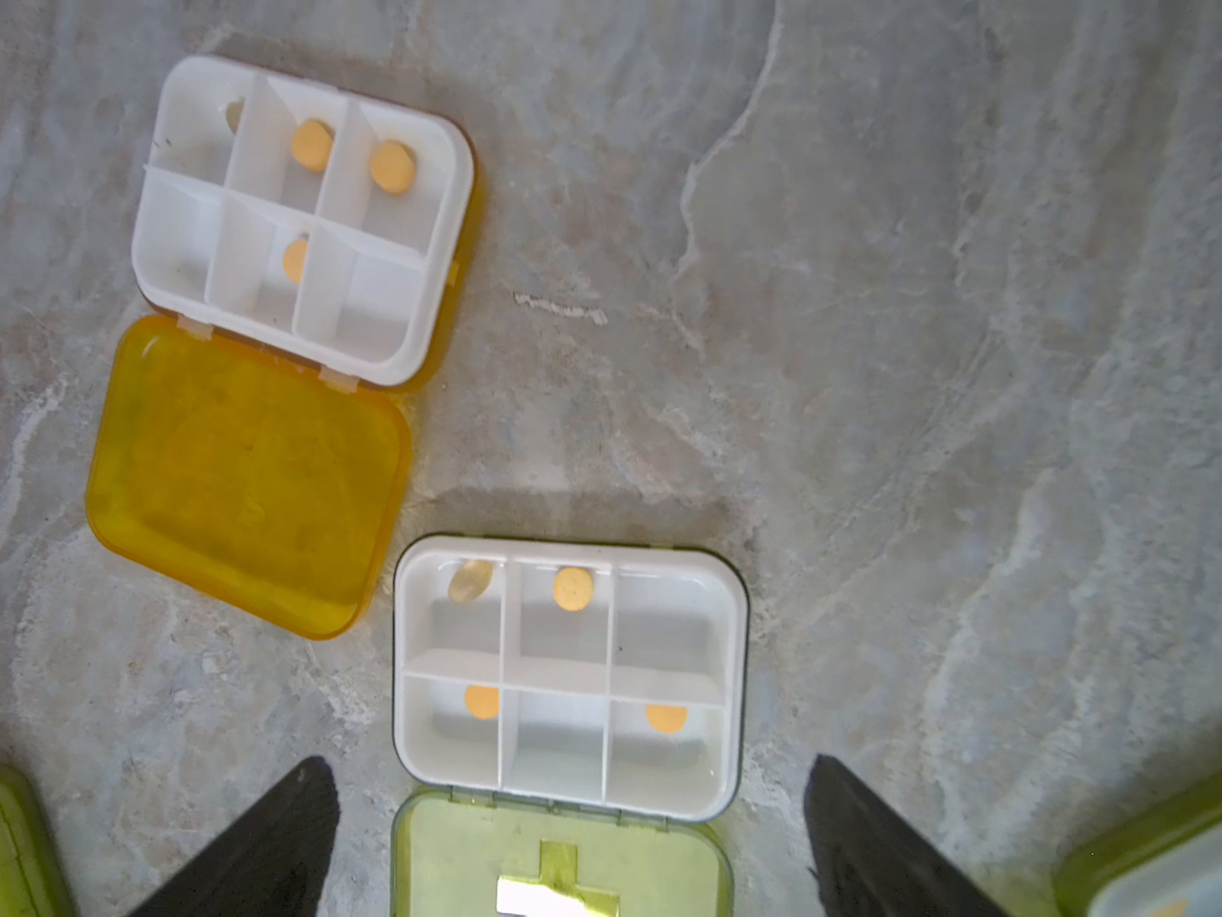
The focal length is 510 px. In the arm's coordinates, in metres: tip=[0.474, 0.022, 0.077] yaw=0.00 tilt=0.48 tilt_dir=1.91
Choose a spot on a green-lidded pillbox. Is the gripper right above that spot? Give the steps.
Green-lidded pillbox: pixel (569, 673)
Spot straight below the gripper: (595, 673)
Error right in the image ≈ -0.008 m
Error up in the image ≈ -0.001 m
Image right, in the arm's axes = (cos(yaw), sin(yaw)) = (cos(0.00), sin(0.00)) = (1.000, 0.000)
Image up, in the arm's axes = (-sin(yaw), cos(yaw)) = (0.000, 1.000)
Move = error right × image right + error up × image up = -0.008 × (1.000, 0.000) + (-0.001) × (0.000, 1.000) = (-0.008, -0.001) m
Target = tip + move = (0.474, 0.022) + (-0.008, -0.001) = (0.466, 0.021) m
Distance to move = √((-0.008)² + (-0.001)²) = 0.008 m
Lined up (within 0.02 m)? 0.008 < 0.02, so yes
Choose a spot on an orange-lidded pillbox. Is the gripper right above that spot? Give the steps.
Orange-lidded pillbox: pixel (296, 215)
Spot straight below the gripper: (595, 673)
Error right in the image ≈ -0.085 m
Error up in the image ≈ 0.121 m
Image right, in the arm's axes = (cos(yaw), sin(yaw)) = (cos(0.00), sin(0.00)) = (1.000, 0.000)
Image up, in the arm's axes = (-sin(yaw), cos(yaw)) = (0.000, 1.000)
Move = error right × image right + error up × image up = -0.085 × (1.000, 0.000) + 0.121 × (0.000, 1.000) = (-0.085, 0.121) m
Target = tip + move = (0.474, 0.022) + (-0.085, 0.121) = (0.389, 0.143) m
Distance to move = √((-0.085)² + 0.121²) = 0.148 m
Lined up (within 0.02 m)? 0.148 ≥ 0.02, so no
